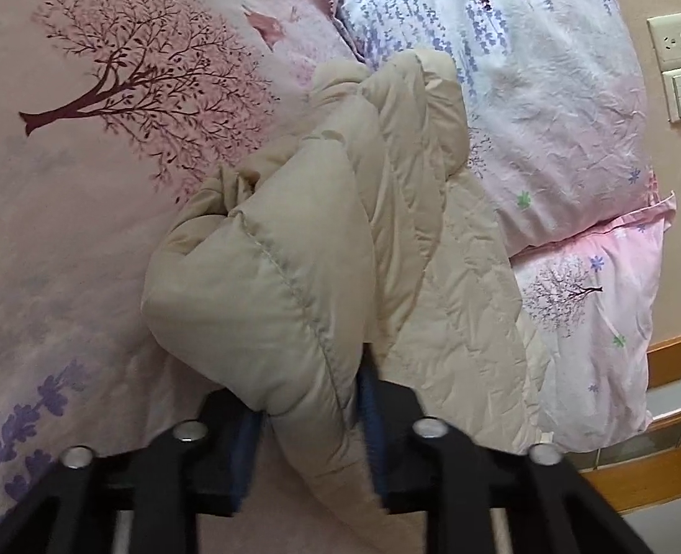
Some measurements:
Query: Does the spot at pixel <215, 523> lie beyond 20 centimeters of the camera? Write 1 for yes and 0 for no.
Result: 0
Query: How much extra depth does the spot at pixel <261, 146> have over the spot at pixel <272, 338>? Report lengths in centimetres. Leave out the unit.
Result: 8.9
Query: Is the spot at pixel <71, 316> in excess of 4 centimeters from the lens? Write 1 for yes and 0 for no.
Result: 1
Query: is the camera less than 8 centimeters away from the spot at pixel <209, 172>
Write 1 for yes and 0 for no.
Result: 0
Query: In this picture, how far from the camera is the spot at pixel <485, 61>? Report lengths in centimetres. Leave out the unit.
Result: 33.6
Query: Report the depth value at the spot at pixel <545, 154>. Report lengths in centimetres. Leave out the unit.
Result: 39.0
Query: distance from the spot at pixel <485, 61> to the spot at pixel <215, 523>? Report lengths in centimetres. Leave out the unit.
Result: 43.2
